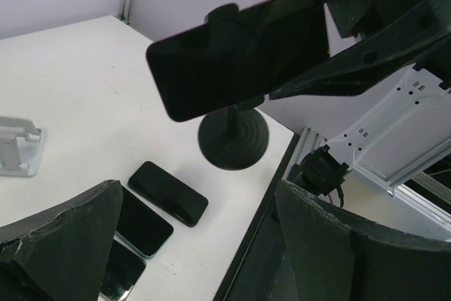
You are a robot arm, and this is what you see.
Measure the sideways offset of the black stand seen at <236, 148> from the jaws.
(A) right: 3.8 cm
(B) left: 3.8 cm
(A) right: 3.8 cm
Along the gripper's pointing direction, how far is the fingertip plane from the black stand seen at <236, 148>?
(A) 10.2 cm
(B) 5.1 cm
(A) 10.2 cm
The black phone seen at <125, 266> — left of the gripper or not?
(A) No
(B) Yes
(B) Yes
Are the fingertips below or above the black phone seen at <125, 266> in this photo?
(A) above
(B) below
(A) above
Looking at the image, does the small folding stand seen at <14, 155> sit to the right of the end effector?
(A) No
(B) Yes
(A) No
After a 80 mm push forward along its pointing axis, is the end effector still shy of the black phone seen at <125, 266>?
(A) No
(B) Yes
(A) No
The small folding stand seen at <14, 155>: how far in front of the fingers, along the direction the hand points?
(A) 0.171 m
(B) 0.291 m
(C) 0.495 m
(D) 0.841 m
(A) 0.171 m
